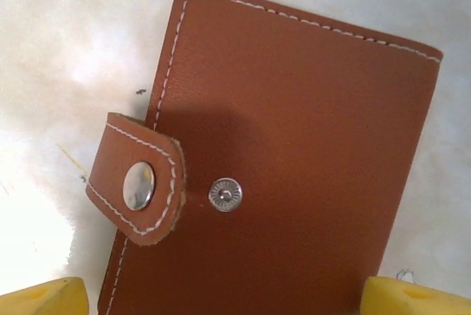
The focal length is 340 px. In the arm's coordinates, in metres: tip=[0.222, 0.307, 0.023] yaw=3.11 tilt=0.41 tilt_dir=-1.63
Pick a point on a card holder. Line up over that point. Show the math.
Card holder: pixel (284, 153)
Going straight down, the gripper lands at: (225, 293)
Gap right in the picture ≈ 0.016 m
Gap up in the picture ≈ 0.039 m
Picture right, in the arm's axes = (cos(yaw), sin(yaw)) = (cos(3.11), sin(3.11)) = (-1.000, 0.032)
Picture up, in the arm's axes = (-sin(yaw), cos(yaw)) = (-0.032, -1.000)
Move = gap right · picture right + gap up · picture up = 0.016 · (-1.000, 0.032) + 0.039 · (-0.032, -1.000) = (-0.017, -0.038) m
New position = tip + move = (0.222, 0.307) + (-0.017, -0.038) = (0.205, 0.269) m
Length of the move = √((-0.017)² + (-0.038)²) = 0.042 m
Lined up to begin with (within 0.02 m)? 0.042 ≥ 0.02, so no
